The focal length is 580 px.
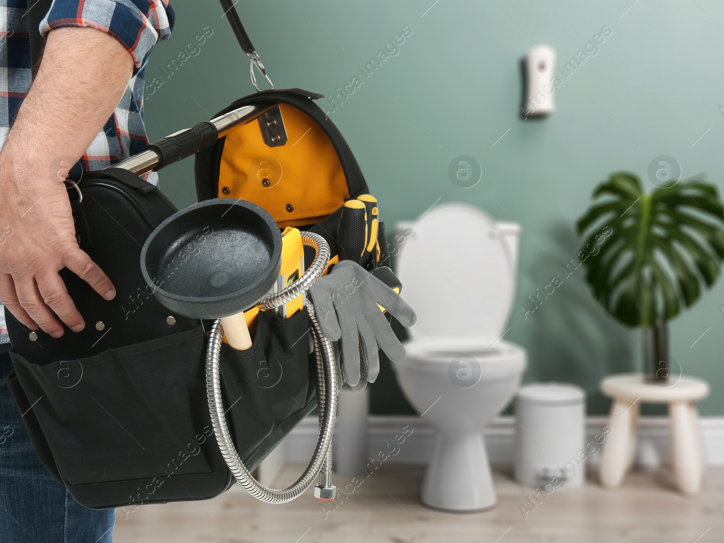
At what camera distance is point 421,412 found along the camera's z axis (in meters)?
1.67

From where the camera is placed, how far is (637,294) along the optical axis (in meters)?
1.78

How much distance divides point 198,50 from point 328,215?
1566 millimetres

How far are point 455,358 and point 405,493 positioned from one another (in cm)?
46

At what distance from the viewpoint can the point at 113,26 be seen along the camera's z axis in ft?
1.46

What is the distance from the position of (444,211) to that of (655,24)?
37.7 inches

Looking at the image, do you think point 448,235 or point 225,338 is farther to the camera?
point 448,235

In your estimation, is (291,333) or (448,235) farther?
(448,235)

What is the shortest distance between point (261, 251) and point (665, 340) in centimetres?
179

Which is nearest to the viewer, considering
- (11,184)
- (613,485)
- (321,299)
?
(11,184)

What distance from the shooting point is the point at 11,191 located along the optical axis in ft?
1.35

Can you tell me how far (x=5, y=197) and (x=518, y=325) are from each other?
1.81 metres

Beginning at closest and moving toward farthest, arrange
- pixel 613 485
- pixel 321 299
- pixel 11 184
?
pixel 11 184 < pixel 321 299 < pixel 613 485

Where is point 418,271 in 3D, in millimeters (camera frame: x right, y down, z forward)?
(185, 1, 1869)

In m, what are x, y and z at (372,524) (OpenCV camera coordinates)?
(0.03, 0.67, 1.53)

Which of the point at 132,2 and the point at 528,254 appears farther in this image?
the point at 528,254

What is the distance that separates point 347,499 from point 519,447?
568 millimetres

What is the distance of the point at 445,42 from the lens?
1.95 metres

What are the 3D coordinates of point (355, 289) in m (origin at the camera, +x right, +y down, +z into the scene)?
(-0.01, 0.02, 0.53)

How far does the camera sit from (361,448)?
191 cm

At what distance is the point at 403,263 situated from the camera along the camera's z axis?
187cm

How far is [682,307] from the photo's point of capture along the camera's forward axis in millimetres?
1931

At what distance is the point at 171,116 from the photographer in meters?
1.96
